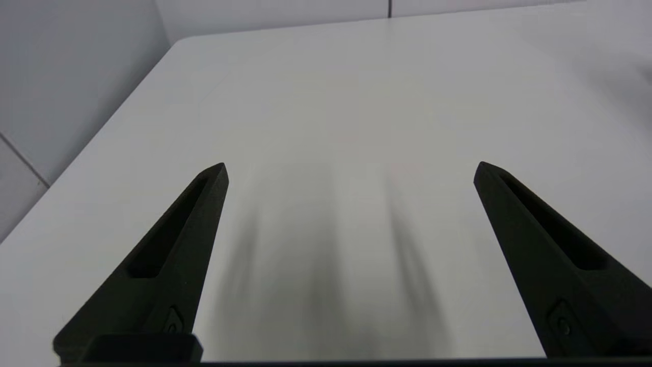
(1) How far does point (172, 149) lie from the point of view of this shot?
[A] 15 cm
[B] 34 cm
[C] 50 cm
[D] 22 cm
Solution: B
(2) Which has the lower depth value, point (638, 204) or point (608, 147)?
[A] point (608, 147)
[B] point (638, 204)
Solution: B
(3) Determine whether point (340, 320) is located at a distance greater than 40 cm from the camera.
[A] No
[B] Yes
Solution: A
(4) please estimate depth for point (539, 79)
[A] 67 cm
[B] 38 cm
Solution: B
